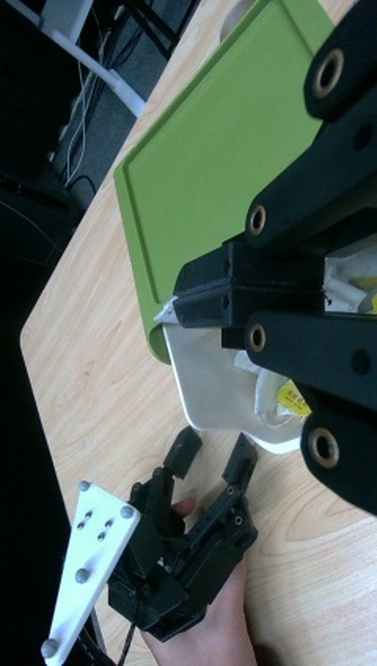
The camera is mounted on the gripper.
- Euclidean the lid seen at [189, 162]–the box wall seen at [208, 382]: 12.2 cm
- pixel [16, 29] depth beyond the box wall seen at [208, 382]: 135.8 cm
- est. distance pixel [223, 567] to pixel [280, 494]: 7.2 cm
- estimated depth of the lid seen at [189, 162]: 18.5 cm
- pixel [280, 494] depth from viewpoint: 25.9 cm
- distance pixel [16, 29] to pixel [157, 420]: 204.7 cm
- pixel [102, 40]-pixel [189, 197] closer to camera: Pixel [189, 197]
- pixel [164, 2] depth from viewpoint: 147.4 cm
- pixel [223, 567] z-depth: 21.2 cm
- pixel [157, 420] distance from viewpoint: 35.8 cm
